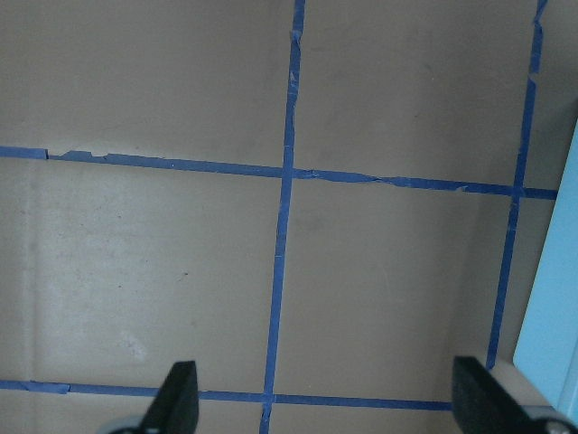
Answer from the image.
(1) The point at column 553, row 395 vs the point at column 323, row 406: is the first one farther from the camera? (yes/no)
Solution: no
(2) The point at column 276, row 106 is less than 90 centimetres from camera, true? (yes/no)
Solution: yes
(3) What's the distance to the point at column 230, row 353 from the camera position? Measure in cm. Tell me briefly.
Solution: Depth: 44.1 centimetres.
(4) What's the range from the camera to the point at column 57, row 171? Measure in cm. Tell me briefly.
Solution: The depth is 40.7 centimetres.
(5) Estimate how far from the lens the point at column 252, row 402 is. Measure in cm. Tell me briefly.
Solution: It's 45.0 centimetres away.
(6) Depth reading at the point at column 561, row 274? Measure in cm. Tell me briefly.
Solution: Its depth is about 40.4 centimetres.
